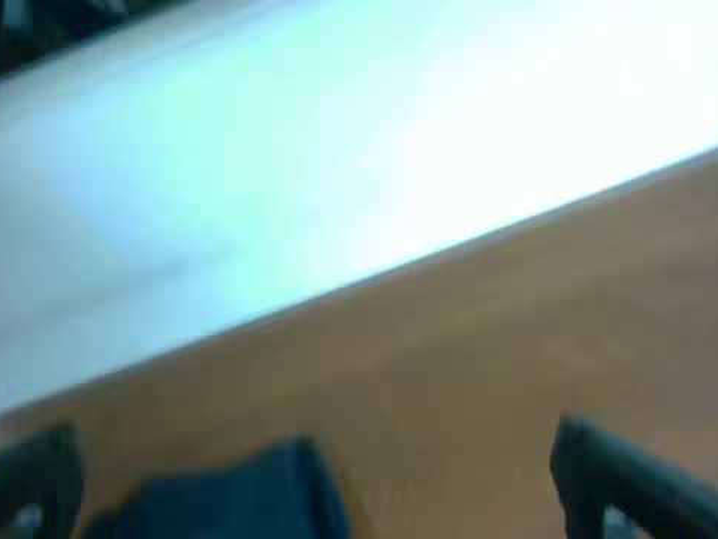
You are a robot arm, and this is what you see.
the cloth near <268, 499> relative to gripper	Left 0.049 metres, down 0.314 metres, forward 0.237 metres
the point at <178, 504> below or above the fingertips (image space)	Below
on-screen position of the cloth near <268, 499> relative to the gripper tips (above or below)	Below
